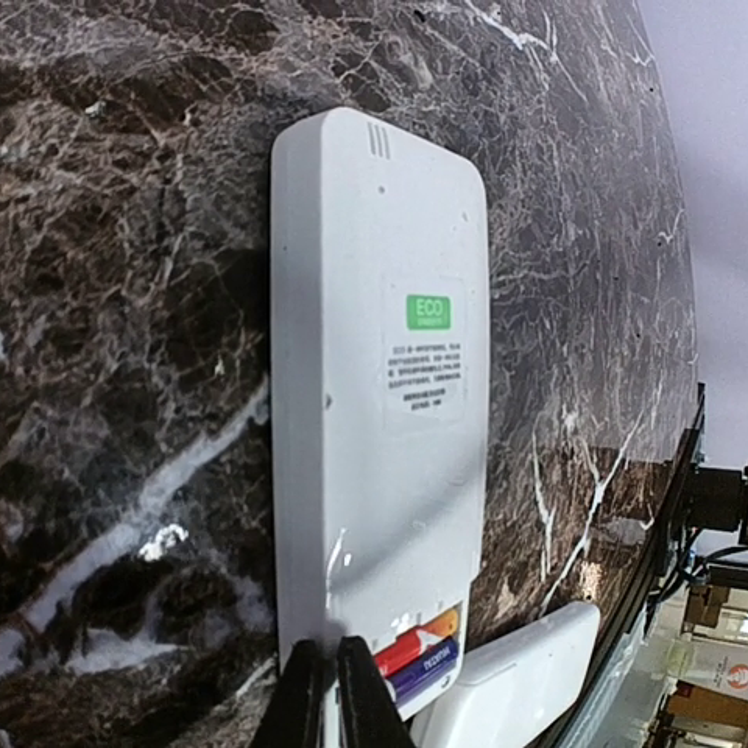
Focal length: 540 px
Relative to the camera, the blue-purple battery sits at a depth of 4 in.
In tool coordinates, the vertical delta from the gripper's pointing axis to the blue-purple battery is 1 in down.
With respect to the fingers, the blue-purple battery is located on the right.
